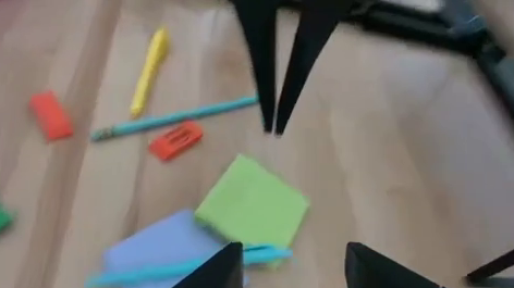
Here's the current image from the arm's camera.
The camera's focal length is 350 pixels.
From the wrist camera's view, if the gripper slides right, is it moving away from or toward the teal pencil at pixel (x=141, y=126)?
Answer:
away from
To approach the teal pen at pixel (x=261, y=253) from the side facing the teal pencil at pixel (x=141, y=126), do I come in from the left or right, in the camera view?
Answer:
left
